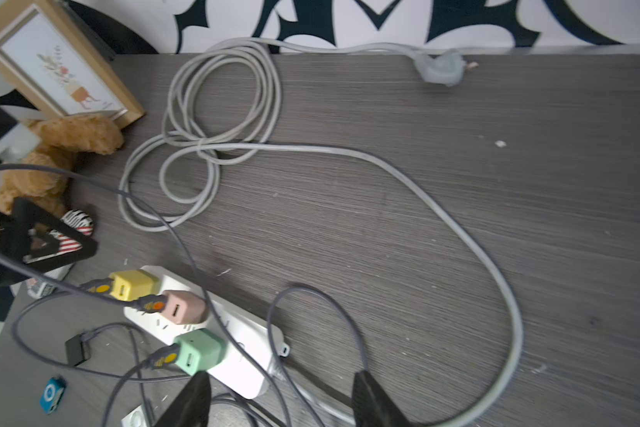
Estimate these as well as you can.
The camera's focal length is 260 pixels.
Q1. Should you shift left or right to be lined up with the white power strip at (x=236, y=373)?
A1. left

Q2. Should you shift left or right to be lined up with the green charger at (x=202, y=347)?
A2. left

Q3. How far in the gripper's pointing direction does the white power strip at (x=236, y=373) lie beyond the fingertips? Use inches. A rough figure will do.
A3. 5 in

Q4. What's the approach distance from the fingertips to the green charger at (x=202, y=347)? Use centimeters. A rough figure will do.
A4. 13 cm

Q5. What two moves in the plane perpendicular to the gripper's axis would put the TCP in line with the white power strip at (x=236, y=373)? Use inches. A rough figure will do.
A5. left: 2 in, then down: 7 in

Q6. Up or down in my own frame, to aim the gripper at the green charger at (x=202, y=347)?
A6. down

